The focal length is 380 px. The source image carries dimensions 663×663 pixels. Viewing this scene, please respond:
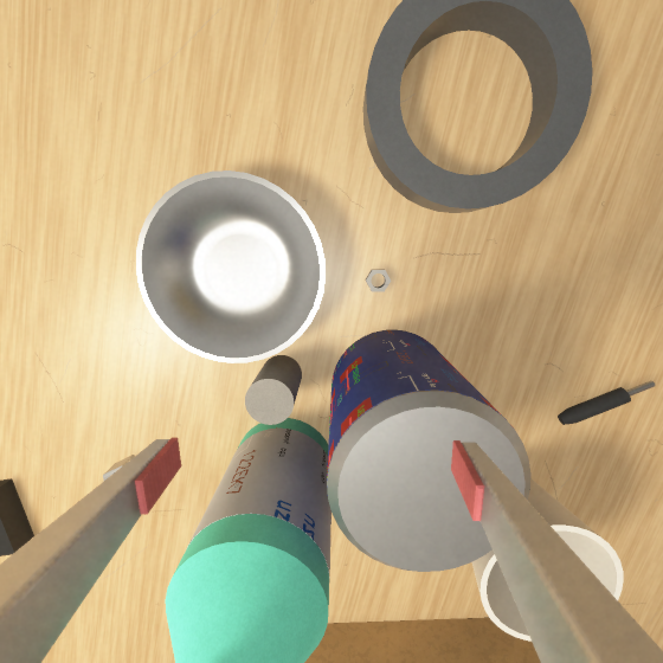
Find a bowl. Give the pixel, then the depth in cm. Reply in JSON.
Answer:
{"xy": [230, 266], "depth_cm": 22.3}

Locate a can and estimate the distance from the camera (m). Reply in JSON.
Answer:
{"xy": [410, 452], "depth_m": 0.130}

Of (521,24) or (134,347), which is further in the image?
(134,347)

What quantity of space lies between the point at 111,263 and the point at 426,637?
0.329 meters

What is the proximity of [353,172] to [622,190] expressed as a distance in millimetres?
153

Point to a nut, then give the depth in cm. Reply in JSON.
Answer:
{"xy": [385, 283], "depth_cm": 22.0}

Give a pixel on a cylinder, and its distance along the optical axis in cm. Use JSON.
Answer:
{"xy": [274, 391], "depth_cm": 19.5}

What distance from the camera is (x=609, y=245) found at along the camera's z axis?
0.220 metres

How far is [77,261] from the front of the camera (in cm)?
22.7

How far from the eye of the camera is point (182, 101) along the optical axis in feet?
0.681

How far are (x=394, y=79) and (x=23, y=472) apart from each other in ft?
1.106

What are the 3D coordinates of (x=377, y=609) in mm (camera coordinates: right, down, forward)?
(34, 206, 278)

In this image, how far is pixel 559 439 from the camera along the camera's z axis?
247 mm

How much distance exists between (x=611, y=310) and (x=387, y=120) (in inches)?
6.87

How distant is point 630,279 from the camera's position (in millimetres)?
224

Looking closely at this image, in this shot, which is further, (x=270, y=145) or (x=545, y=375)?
(x=545, y=375)

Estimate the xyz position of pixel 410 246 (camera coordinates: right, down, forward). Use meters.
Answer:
(0.047, -0.050, 0.222)

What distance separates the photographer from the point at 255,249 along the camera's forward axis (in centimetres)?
22.0

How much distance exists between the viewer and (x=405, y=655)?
0.255 m

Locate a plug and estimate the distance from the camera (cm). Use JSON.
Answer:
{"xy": [600, 404], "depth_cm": 23.1}

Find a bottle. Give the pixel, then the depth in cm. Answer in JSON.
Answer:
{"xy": [258, 555], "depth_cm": 13.9}

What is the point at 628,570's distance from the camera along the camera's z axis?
0.267 meters

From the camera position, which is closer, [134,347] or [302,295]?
[302,295]
